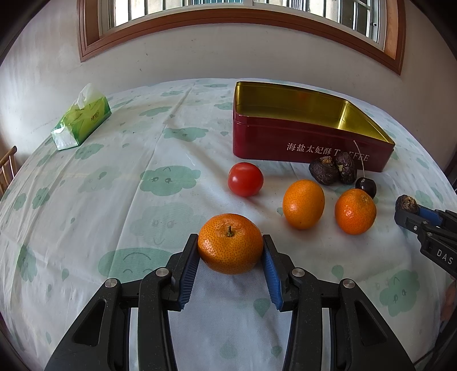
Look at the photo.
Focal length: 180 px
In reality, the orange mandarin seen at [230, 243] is four centimetres wide.
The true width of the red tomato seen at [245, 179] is three centimetres.
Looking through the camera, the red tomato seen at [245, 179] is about fourteen centimetres away.
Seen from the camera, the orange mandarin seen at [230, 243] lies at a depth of ten centimetres.
